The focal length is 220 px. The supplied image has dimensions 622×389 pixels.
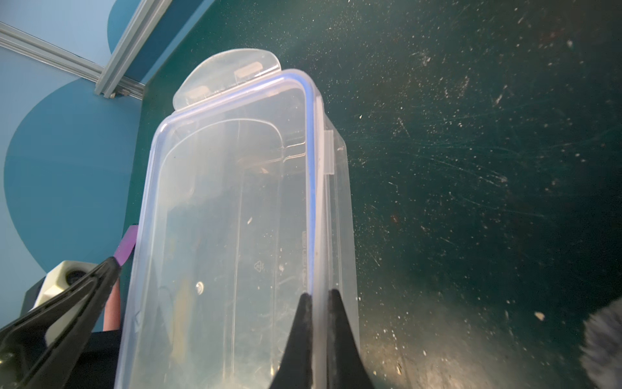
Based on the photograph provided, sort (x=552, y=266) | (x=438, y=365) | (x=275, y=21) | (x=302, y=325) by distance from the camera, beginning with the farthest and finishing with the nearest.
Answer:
1. (x=275, y=21)
2. (x=438, y=365)
3. (x=552, y=266)
4. (x=302, y=325)

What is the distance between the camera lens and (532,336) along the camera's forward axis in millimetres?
111

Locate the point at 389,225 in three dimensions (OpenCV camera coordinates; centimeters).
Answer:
(5.8, 2.9, 16.2)

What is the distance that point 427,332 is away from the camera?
0.452 ft

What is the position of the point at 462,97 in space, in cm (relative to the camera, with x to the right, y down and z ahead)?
(10.2, -5.4, 14.6)

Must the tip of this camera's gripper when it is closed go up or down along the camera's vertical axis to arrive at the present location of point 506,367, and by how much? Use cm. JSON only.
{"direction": "down", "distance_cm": 4.0}

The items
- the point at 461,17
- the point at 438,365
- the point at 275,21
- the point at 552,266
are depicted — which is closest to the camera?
the point at 552,266

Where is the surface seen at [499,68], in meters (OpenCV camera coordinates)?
(0.118, -0.067, 0.137)

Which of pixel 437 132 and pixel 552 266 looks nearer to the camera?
pixel 552 266

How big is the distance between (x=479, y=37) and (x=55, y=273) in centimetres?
32.2

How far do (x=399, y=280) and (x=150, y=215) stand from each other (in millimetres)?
180

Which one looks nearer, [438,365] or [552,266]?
[552,266]

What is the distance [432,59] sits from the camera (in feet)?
0.53

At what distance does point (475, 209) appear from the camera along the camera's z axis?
0.13 m

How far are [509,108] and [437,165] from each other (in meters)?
0.05

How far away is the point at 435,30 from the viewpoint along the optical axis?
16.4 centimetres

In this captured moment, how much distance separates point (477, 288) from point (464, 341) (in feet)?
0.10

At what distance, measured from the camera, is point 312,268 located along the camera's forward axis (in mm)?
90

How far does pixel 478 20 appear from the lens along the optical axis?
0.15m

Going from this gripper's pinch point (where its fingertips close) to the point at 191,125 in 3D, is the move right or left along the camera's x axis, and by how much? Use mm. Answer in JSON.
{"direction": "left", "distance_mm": 93}

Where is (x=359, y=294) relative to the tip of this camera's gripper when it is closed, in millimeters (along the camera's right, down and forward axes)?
(32, 28, 73)

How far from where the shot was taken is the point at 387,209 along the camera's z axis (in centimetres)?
16.5

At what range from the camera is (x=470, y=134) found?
14.1cm

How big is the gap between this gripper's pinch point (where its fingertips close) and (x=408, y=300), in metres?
0.08

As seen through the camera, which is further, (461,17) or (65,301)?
(461,17)

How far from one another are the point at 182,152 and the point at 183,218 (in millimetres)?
45

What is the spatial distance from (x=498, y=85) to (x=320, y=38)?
17.1 centimetres
